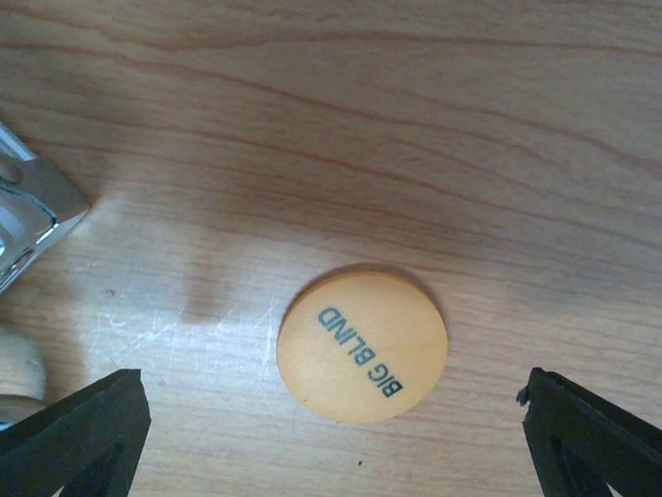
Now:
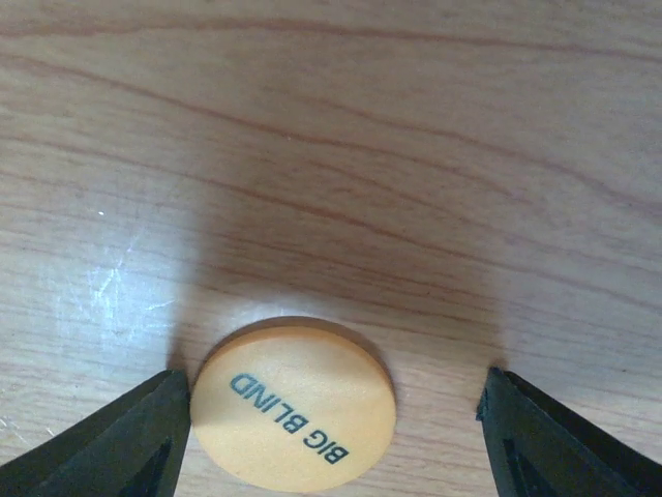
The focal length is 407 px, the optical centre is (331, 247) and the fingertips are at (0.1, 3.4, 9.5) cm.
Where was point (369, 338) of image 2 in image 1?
[432, 282]
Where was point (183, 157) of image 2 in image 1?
[292, 137]
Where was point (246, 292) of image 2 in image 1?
[336, 246]
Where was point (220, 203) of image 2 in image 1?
[319, 173]
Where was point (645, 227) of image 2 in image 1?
[646, 180]
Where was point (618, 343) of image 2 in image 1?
[630, 278]
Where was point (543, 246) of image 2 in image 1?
[569, 199]
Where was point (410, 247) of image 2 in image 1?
[466, 204]
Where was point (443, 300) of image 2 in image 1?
[492, 247]
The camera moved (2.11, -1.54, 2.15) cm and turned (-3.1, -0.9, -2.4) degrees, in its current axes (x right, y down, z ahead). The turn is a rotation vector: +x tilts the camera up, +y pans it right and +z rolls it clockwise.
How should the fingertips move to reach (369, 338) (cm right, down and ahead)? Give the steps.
In image 1: (432, 282)
Lens distortion: small
With the camera's turn undone = (432, 282) rotated by (3.1, 0.9, 2.4) degrees = (437, 264)
Parallax in y = 264 − 338 = -74 px
Pixels from centre = 264 − 247 = 17 px
Depth = (focal length × move down − pixels from centre × move ahead) ÷ parallax = (407 × (-1.54) − 17 × 2.15) ÷ (-74) = (-626.78 − 36.55) ÷ (-74) = -663.33 ÷ (-74) = 9.0 cm
Right of the camera = (x − centre x) × depth ÷ focal length = (369 − 331) × 9.0 ÷ 407 = 0.8 cm
Down from the camera = (y − centre y) × depth ÷ focal length = (338 − 247) × 9.0 ÷ 407 = 2.0 cm
Offset = (right, down, depth) − fingertips = (0.8, 2.0, 9.0) − (0.1, 3.4, 9.5) = (0.7, -1.4, -0.5) cm
Is that point where the fingertips would close? maybe
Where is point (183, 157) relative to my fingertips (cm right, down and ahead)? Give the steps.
In image 1: (292, 137)
Lens distortion: small
With the camera's turn undone = (292, 137) rotated by (3.1, 0.9, 2.4) degrees = (303, 112)
Parallax in x = 303 − 183 = 120 px
Pixels from centre = 303 − 331 = -28 px
Depth = (focal length × move right − pixels from centre × move ahead) ÷ parallax = (407 × 2.11 − (-28) × 2.15) ÷ 120 = (858.77 − (-60.2)) ÷ 120 = 918.97 ÷ 120 = 7.7 cm
Right of the camera = (x − centre x) × depth ÷ focal length = (183 − 331) × 7.7 ÷ 407 = -2.8 cm
Down from the camera = (y − centre y) × depth ÷ focal length = (157 − 247) × 7.7 ÷ 407 = -1.7 cm
Offset = (right, down, depth) − fingertips = (-2.8, -1.7, 7.7) − (0.1, 3.4, 9.5) = (-2.9, -5.1, -1.8) cm
Is that point where the fingertips would close? no
